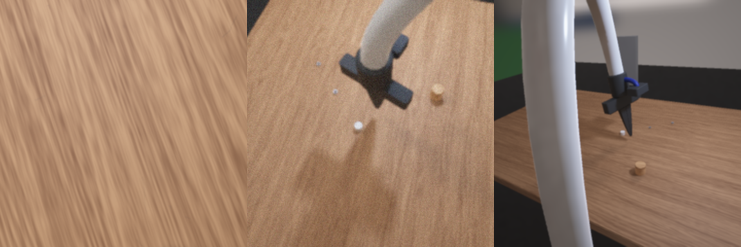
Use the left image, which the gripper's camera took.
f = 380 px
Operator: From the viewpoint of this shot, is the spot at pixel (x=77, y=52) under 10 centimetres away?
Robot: no
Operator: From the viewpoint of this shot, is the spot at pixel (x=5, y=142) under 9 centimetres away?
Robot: no
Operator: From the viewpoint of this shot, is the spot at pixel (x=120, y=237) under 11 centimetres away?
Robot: no
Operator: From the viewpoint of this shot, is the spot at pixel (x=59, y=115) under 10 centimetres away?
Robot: no
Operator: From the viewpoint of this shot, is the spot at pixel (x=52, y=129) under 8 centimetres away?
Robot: no
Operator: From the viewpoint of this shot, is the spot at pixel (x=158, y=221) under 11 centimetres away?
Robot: no
